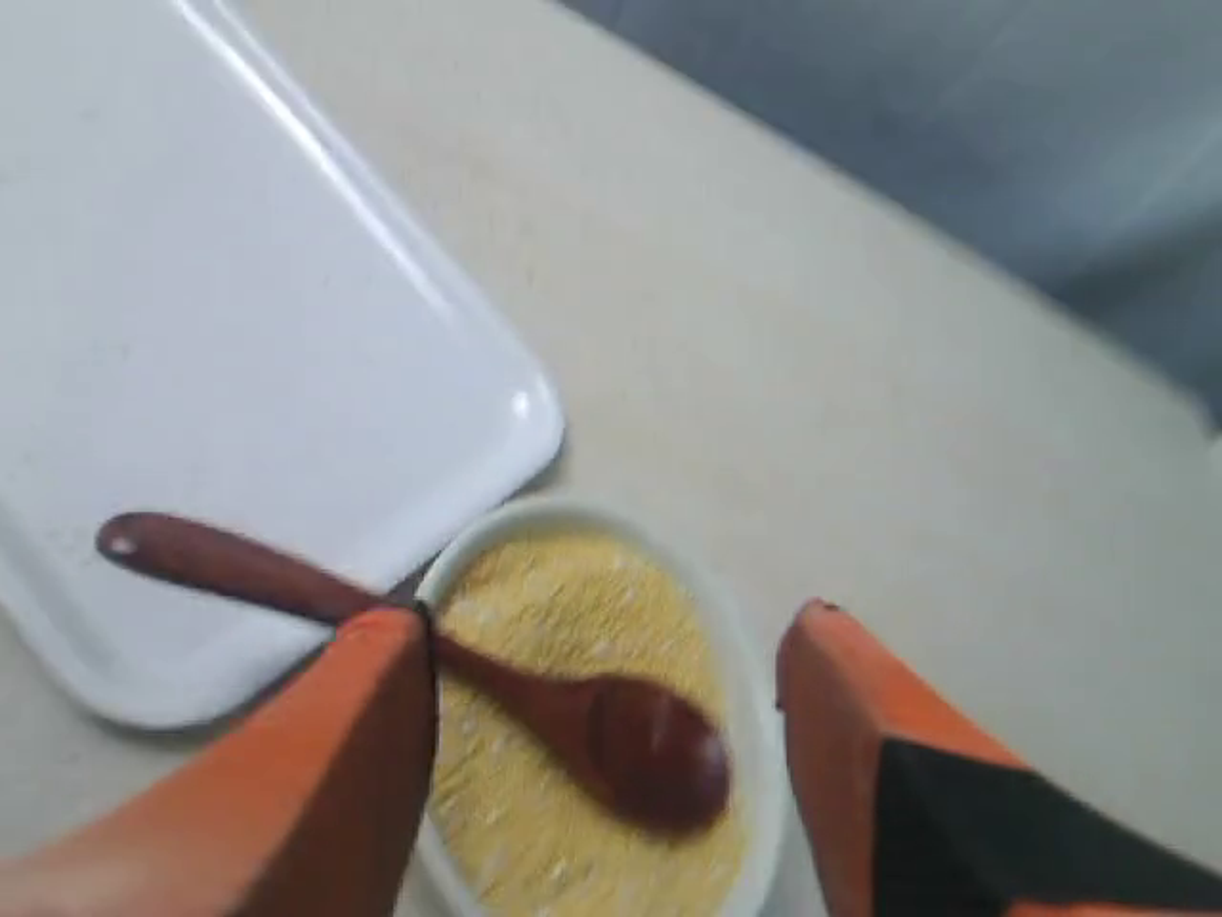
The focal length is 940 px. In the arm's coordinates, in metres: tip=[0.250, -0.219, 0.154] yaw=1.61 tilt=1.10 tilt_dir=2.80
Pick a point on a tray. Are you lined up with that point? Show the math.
Tray: at (243, 348)
Spot straight below the gripper: (206, 871)
Gap right in the image ≈ -0.024 m, ignoring height (the point only appears right of the landing spot because of the viewpoint)
Gap up in the image ≈ 0.154 m
Image right, in the arm's axes = (cos(yaw), sin(yaw)) = (cos(1.61), sin(1.61)) = (-0.039, 0.999)
Image up, in the arm's axes = (-sin(yaw), cos(yaw)) = (-0.999, -0.039)
Move = gap right × image right + gap up × image up = -0.024 × (-0.039, 0.999) + 0.154 × (-0.999, -0.039) = (-0.153, -0.030) m
Target = tip + move = (0.250, -0.219) + (-0.153, -0.030) = (0.097, -0.249) m
Distance to move = √((-0.153)² + (-0.030)²) = 0.156 m
Lined up (within 0.02 m)? 0.156 ≥ 0.02, so no
